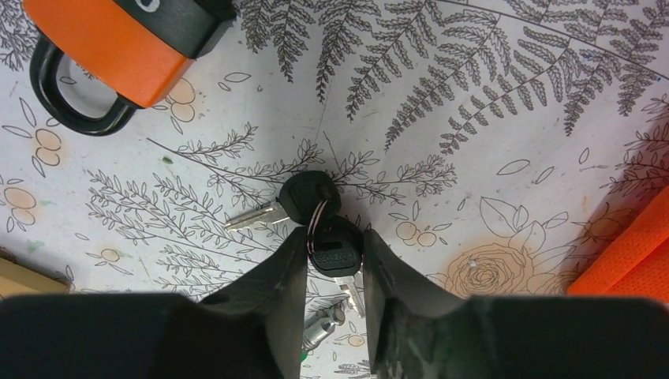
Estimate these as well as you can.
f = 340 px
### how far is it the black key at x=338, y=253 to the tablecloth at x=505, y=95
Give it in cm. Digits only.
8.6

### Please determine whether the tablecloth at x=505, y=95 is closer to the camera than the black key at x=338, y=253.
Yes.

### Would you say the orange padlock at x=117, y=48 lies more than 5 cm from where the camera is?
Yes.

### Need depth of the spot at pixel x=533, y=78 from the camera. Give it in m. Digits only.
0.116

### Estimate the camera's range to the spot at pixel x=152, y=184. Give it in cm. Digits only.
14.2

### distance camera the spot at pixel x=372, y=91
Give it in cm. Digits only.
12.1

